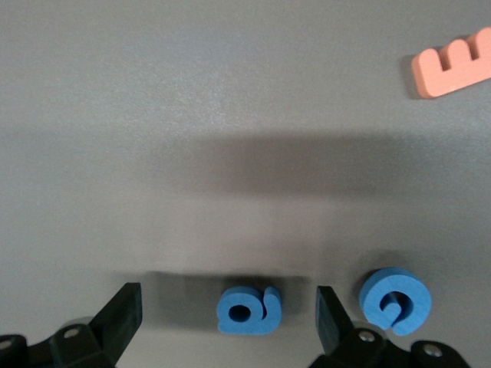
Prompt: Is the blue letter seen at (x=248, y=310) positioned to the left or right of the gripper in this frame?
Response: right

